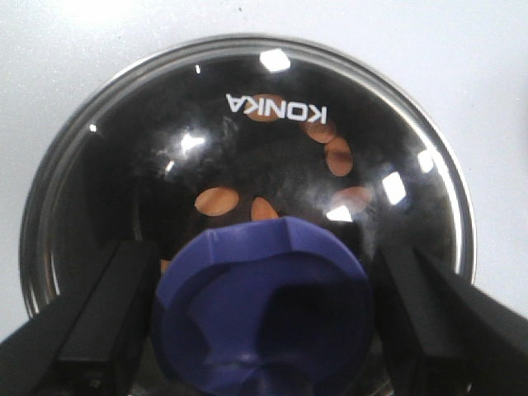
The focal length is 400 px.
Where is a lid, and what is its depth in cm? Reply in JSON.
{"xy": [224, 131], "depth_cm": 19.6}
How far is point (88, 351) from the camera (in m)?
0.07
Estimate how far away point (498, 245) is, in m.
0.27
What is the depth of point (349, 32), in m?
0.26
